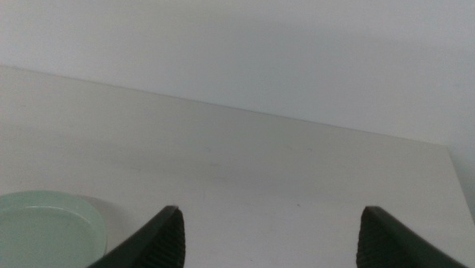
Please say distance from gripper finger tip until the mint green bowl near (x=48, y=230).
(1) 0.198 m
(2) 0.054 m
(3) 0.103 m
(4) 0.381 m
4
